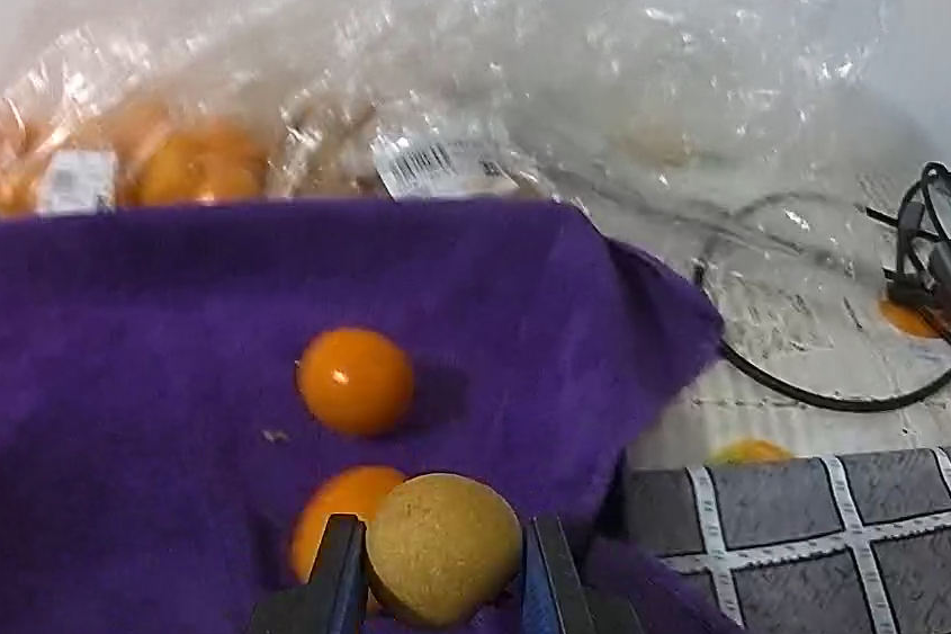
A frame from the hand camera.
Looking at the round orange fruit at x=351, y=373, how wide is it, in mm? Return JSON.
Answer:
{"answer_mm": 33}
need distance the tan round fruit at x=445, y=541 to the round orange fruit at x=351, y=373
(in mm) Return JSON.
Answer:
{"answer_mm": 94}
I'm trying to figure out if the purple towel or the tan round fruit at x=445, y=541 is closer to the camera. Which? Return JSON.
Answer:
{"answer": "tan round fruit"}
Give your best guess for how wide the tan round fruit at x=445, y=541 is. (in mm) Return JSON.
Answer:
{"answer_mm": 26}
